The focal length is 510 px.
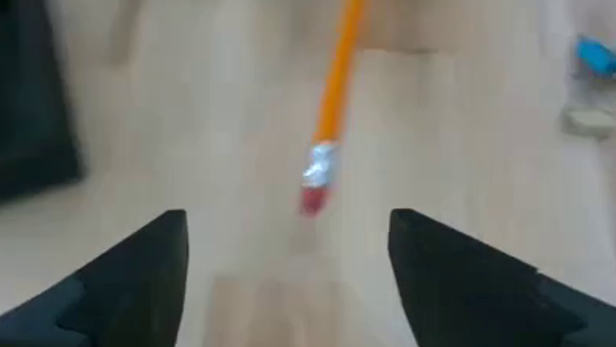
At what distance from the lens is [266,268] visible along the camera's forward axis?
17.4cm

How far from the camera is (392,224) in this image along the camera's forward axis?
110 millimetres

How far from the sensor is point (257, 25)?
0.681 feet

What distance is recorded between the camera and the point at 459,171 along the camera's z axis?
0.189m

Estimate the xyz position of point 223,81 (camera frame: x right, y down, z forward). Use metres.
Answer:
(-0.034, -0.037, 0.198)

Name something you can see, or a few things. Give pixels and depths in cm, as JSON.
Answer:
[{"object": "orange pencil", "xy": [341, 63], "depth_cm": 20.3}]

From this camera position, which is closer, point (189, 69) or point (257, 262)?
point (257, 262)

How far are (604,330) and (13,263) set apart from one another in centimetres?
17.5

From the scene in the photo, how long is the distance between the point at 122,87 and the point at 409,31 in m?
0.119

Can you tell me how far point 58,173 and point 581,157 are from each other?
187mm

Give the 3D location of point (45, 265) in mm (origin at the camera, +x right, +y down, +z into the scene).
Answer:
(-93, 33, 170)

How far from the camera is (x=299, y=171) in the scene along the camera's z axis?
186 millimetres

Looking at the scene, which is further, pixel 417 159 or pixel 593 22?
pixel 593 22

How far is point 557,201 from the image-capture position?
0.186 m

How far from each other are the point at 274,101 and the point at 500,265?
128mm

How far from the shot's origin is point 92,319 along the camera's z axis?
59 millimetres

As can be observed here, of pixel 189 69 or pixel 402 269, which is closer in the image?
pixel 402 269

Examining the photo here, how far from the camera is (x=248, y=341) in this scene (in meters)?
0.166
